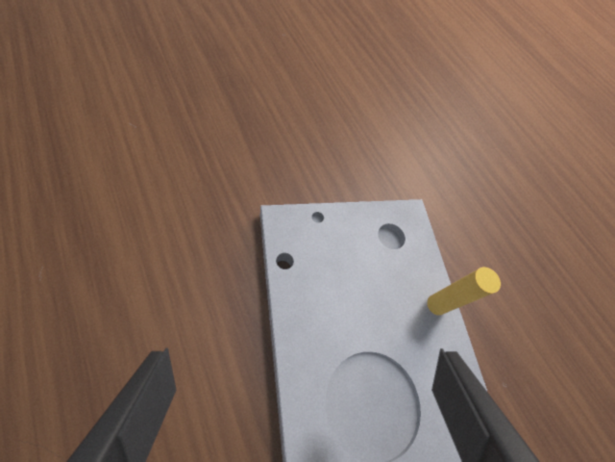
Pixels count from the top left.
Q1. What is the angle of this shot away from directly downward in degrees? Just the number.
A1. 28

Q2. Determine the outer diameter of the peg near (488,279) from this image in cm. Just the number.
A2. 1.2

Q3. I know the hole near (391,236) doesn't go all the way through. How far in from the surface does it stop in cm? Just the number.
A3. 0.6

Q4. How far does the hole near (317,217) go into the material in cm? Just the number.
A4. 0.5

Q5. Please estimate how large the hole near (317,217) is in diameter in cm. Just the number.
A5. 0.7

